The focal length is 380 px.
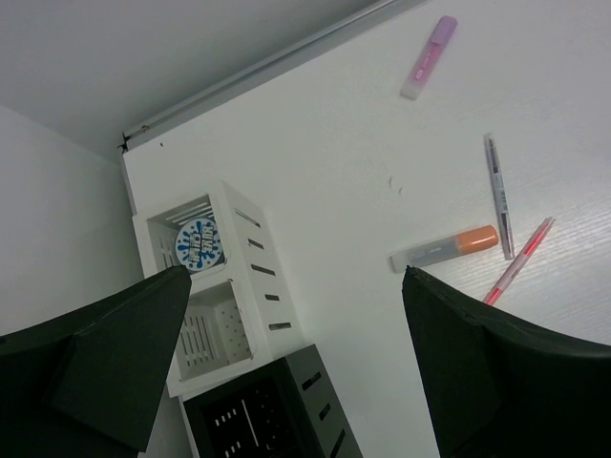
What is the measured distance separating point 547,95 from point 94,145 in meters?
0.69

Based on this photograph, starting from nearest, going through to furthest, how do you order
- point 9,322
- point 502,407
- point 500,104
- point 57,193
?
point 502,407, point 9,322, point 500,104, point 57,193

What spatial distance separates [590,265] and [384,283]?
219mm

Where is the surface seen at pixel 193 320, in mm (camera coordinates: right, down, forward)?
(-126, 99, 408)

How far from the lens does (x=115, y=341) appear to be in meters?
0.10

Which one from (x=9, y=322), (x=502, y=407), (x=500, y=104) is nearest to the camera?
(x=502, y=407)

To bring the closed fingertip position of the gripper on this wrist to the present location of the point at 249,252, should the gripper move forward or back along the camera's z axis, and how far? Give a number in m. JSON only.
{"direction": "forward", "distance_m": 0.234}

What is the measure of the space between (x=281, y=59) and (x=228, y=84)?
89mm

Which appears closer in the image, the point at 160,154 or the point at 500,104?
the point at 500,104

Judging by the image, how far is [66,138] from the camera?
0.60 metres

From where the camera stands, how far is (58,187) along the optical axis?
1.804ft

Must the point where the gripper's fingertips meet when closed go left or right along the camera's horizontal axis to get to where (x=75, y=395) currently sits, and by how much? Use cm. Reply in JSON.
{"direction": "left", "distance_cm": 4.3}

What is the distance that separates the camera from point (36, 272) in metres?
0.46

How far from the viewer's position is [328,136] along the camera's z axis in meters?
0.50

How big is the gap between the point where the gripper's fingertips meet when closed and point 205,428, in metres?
0.25

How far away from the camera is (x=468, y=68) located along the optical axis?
0.47 m

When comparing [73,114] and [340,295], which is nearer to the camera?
[340,295]

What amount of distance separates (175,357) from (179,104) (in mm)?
413

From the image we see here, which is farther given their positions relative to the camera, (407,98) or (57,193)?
(57,193)

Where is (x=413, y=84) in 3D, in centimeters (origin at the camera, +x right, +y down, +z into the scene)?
(13.6, -18.9, 48.4)

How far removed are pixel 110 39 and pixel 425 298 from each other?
53.4cm

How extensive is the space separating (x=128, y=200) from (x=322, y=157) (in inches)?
15.99

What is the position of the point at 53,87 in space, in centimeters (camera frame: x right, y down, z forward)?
(-35.4, -19.7, 51.4)

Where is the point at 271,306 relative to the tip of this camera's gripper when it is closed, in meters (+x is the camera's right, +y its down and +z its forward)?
(-0.032, 0.061, 0.235)

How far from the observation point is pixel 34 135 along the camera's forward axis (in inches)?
21.46

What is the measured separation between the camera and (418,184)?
459mm

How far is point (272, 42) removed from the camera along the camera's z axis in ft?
1.87
